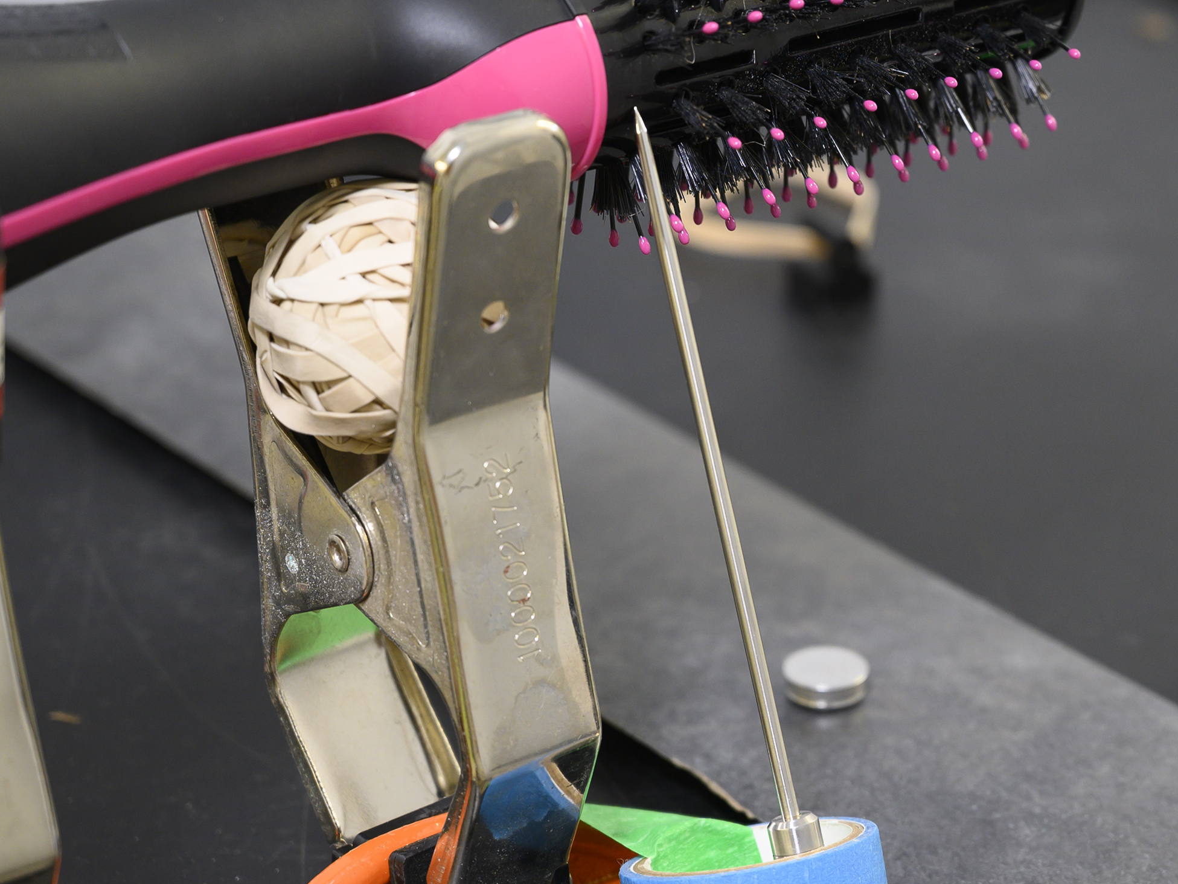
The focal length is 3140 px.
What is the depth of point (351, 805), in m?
0.541
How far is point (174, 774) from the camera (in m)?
0.607
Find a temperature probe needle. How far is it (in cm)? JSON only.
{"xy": [733, 555], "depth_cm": 52.1}
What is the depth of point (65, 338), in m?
0.767
